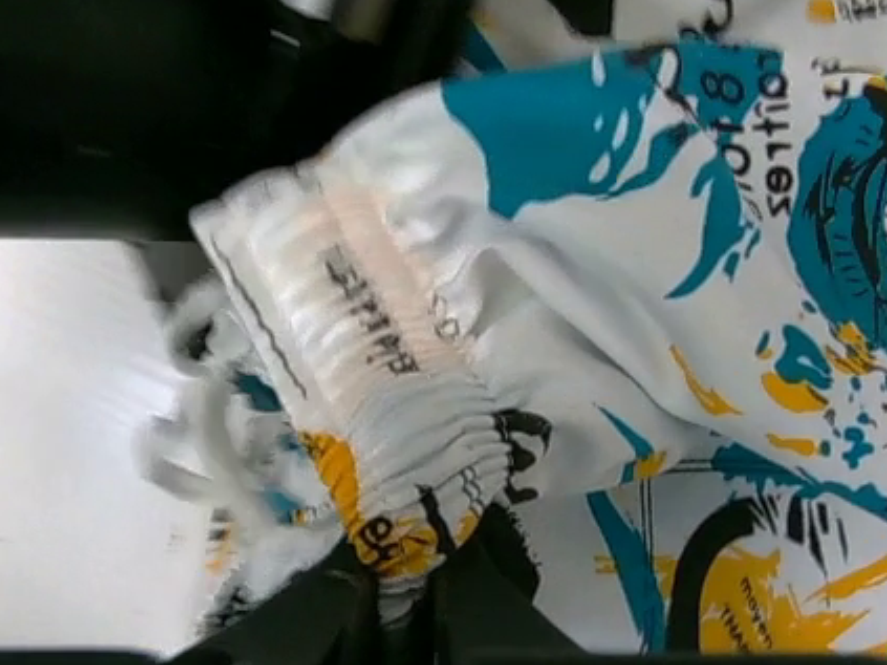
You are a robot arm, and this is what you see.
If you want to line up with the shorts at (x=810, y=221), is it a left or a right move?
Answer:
Right, judging by the image.
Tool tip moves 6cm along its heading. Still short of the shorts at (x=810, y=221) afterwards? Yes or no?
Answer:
no
